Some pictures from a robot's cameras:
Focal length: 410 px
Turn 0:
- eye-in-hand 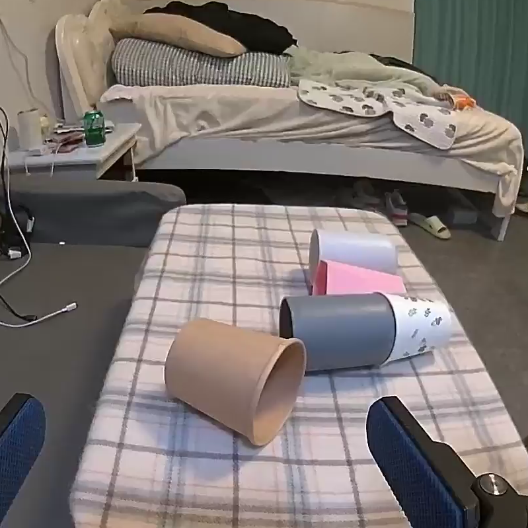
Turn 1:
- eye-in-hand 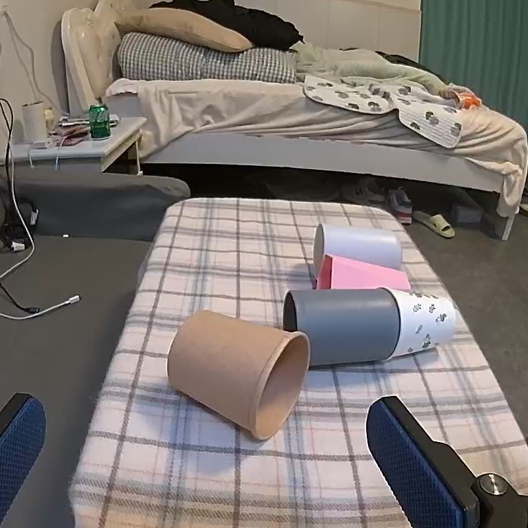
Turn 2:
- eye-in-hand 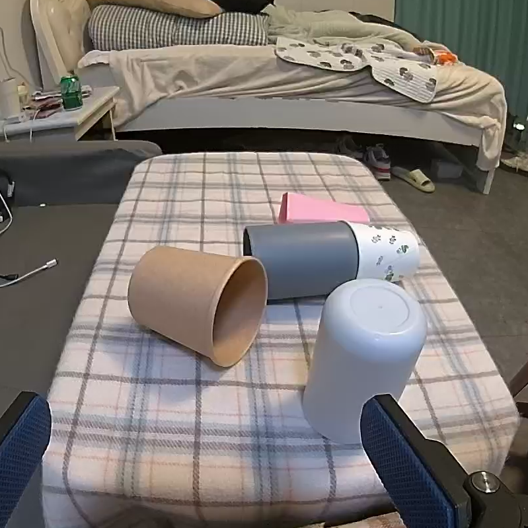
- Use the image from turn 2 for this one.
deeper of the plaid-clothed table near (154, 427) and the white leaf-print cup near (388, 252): The white leaf-print cup.
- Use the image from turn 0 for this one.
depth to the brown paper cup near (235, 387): 28.1 cm.
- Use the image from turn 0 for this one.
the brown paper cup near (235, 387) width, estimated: 7.6 cm.
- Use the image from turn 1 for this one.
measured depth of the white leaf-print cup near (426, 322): 34.8 cm.
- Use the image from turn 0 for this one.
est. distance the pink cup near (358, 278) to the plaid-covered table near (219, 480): 25.0 cm.
